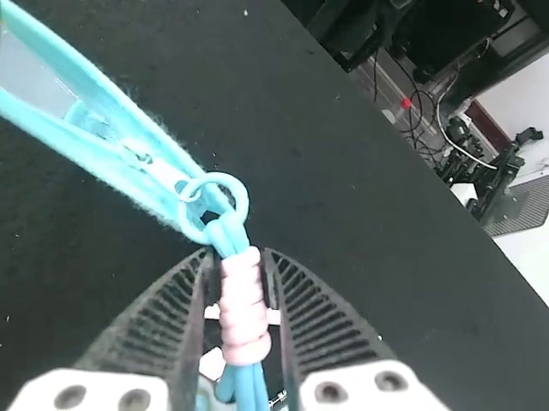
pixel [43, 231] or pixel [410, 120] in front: Pixel [43, 231]
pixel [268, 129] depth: 39.2 cm
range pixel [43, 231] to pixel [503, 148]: 181.0 cm
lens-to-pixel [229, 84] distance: 38.8 cm
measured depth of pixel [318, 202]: 38.9 cm
